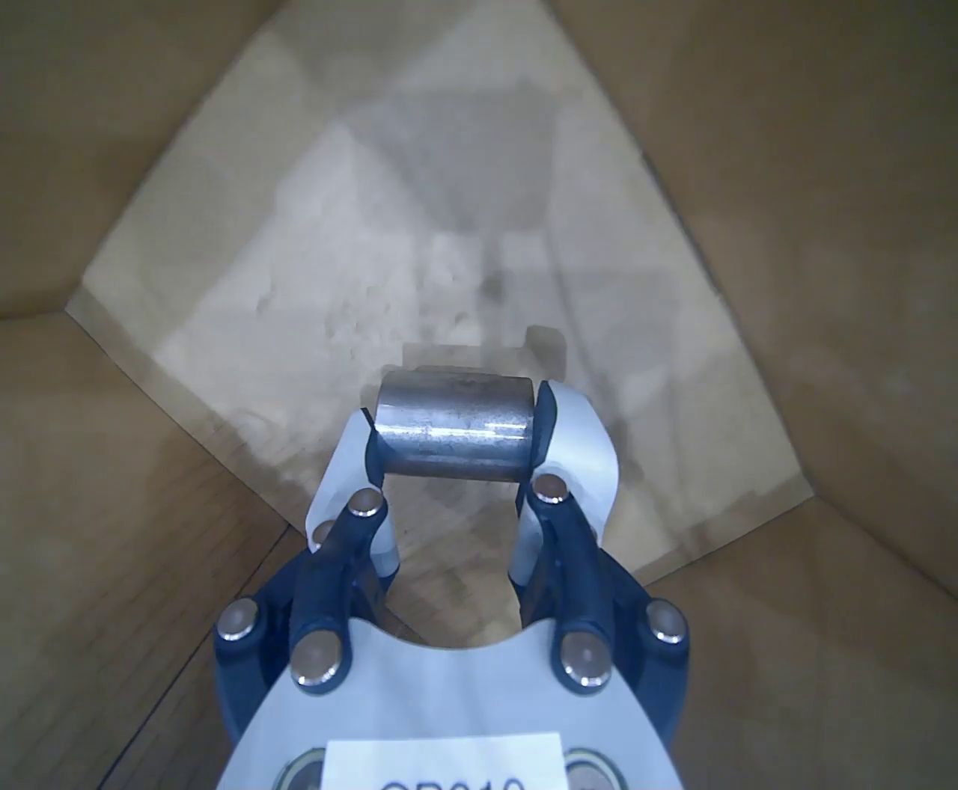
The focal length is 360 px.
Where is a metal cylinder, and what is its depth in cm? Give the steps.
Position in the image: (440, 423)
Endpoints: (450, 477), (456, 371)
Size in the image = √((456 - 450)² + (477 - 371)²) = 106 px
Actual size ≈ 3.4 cm
Distance from the camera = focal length × actual size / size in the image = 360 × 3.4 / 106 = 11.5 cm
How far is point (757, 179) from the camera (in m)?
0.082
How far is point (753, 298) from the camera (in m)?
0.116
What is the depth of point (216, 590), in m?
0.139
